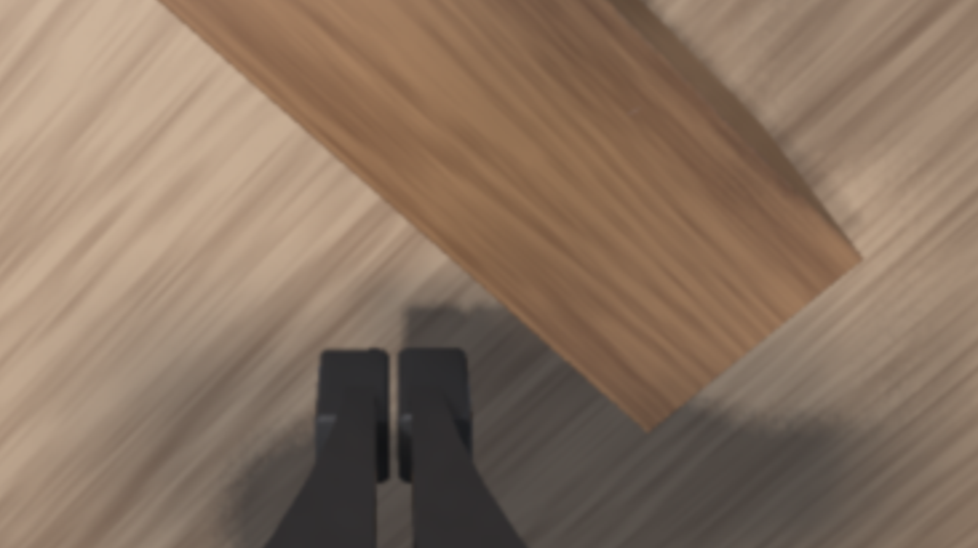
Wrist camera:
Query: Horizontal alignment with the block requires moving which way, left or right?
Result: Right
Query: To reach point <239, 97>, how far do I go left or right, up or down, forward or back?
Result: Left 1.0 inches, up 1.0 inches, forward 1.6 inches
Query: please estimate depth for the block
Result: 6.4 inches
